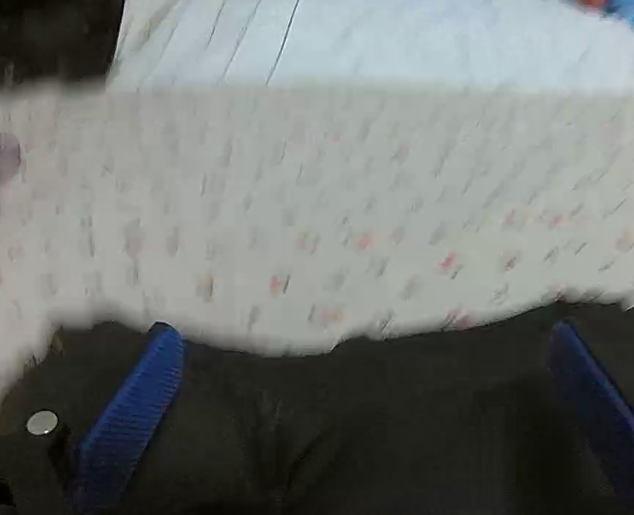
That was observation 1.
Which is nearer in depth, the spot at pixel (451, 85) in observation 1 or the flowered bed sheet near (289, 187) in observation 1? The flowered bed sheet near (289, 187) in observation 1
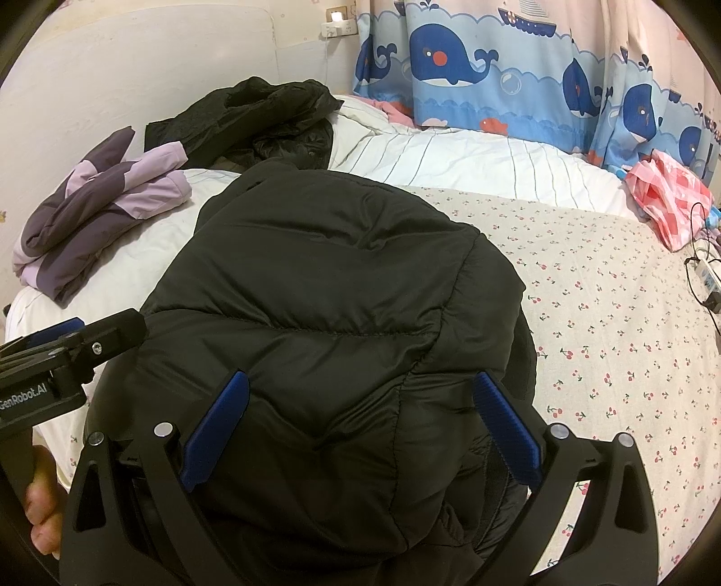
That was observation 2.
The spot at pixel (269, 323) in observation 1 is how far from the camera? 251mm
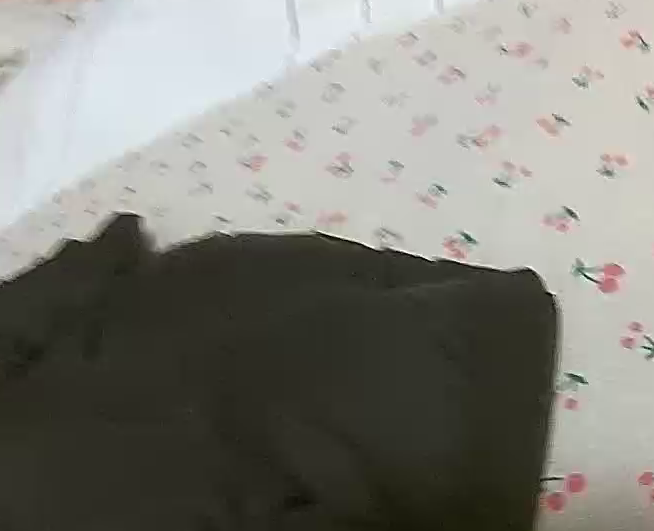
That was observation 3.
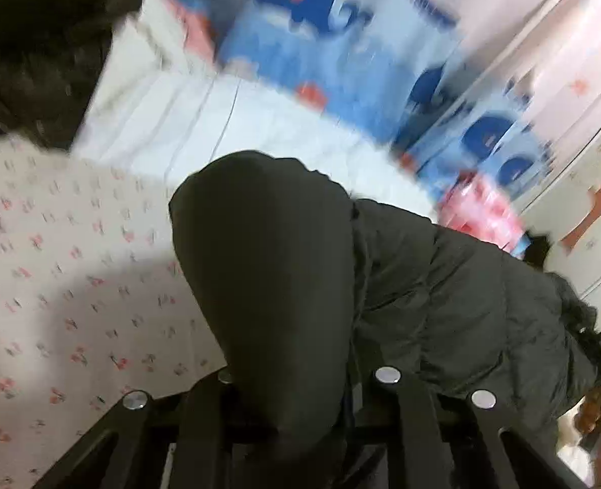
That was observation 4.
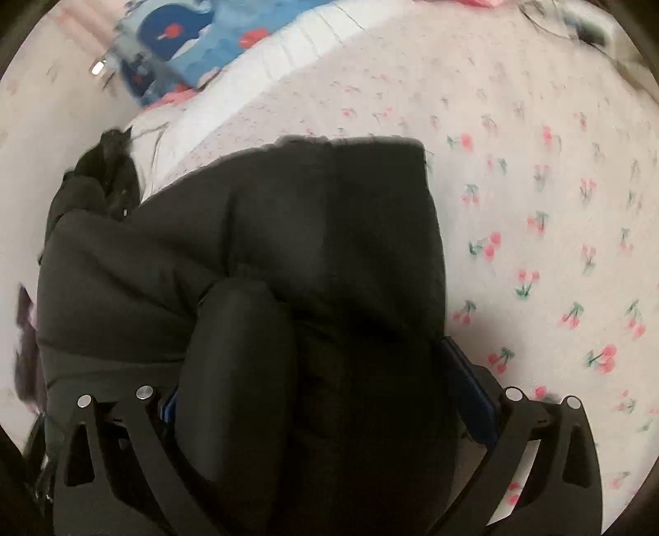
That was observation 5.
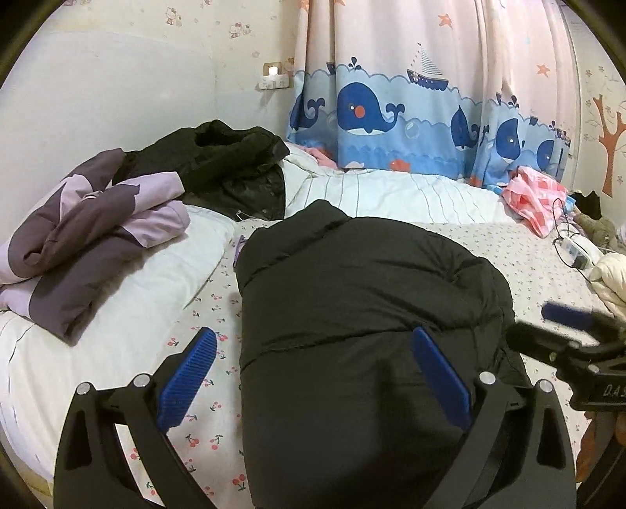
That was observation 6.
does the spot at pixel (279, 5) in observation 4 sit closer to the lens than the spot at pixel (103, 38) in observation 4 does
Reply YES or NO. NO
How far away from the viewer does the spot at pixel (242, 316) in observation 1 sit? 254mm
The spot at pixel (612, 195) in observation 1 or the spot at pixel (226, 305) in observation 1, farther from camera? The spot at pixel (612, 195) in observation 1
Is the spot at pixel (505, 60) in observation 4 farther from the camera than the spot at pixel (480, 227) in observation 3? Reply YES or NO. YES
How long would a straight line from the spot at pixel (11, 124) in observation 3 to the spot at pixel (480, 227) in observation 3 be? 548mm
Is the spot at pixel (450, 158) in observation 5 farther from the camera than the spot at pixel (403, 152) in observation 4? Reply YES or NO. NO
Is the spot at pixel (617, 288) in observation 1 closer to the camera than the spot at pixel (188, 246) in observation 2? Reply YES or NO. NO
